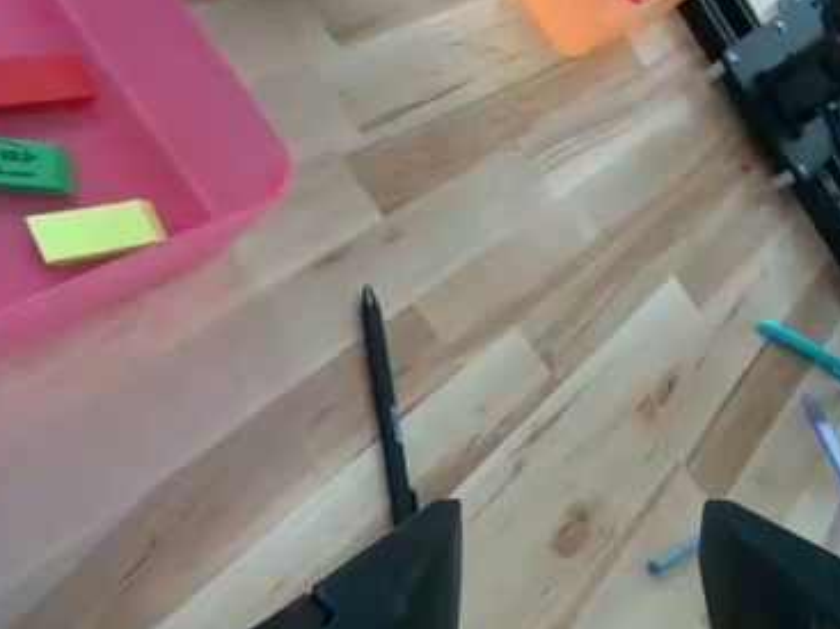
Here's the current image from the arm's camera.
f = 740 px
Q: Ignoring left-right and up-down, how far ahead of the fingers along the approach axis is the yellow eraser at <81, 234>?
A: Around 21 cm forward.
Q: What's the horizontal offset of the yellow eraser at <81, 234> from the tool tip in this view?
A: That's 19 cm left.
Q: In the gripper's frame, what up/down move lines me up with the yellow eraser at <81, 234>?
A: Go 2 cm up.
